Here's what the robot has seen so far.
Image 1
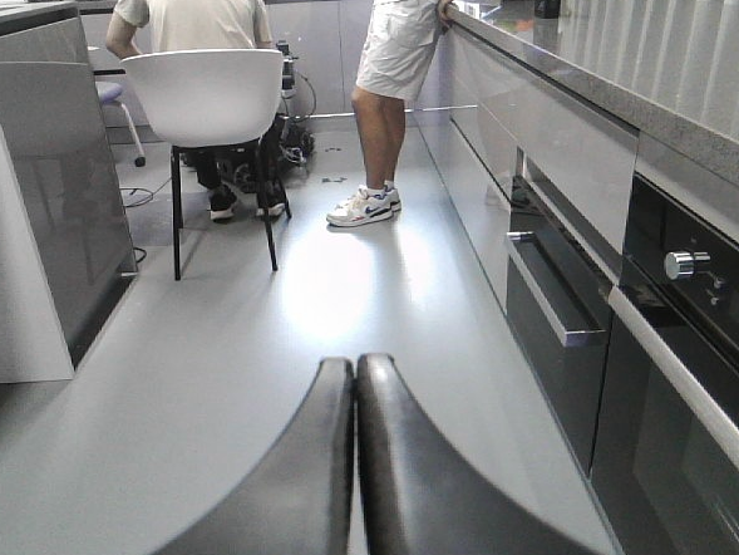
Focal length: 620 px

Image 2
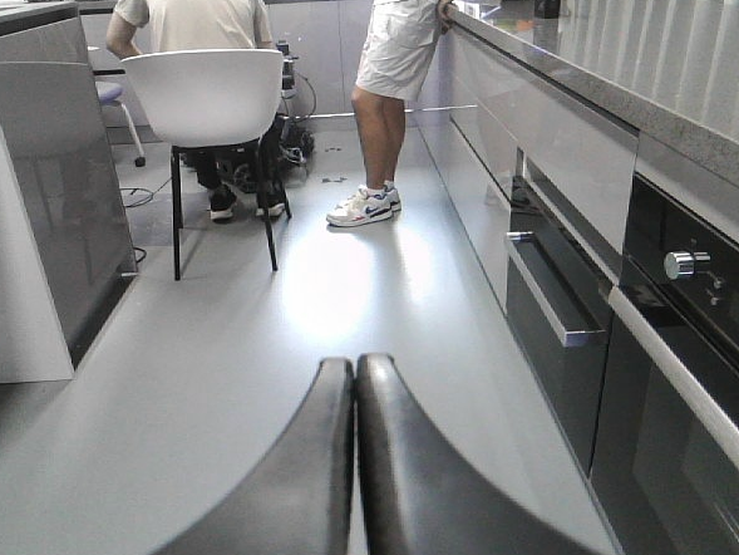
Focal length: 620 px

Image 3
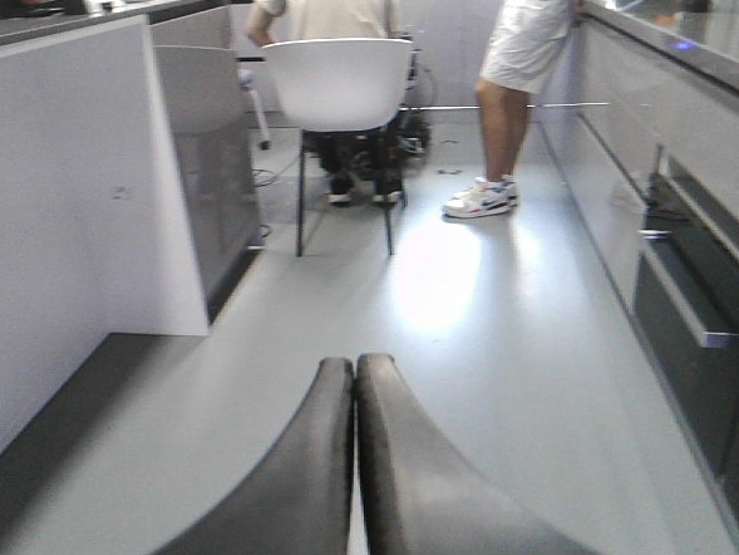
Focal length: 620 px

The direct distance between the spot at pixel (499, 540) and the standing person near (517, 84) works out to 8 feet.
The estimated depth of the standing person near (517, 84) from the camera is 8 feet.
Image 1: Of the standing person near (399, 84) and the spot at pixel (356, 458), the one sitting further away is the standing person near (399, 84).
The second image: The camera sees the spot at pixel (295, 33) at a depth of 12 feet.
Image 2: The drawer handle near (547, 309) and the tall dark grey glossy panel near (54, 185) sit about 4 feet from each other.
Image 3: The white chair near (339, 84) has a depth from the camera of 7 feet.
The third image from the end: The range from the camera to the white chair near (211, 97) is 7 feet.
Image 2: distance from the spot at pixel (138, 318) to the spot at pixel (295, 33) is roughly 8 feet
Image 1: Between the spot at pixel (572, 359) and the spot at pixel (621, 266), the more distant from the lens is the spot at pixel (572, 359).
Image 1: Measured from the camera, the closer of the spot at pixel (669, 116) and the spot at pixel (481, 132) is the spot at pixel (669, 116).
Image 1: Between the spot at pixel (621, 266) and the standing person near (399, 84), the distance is 5 feet.
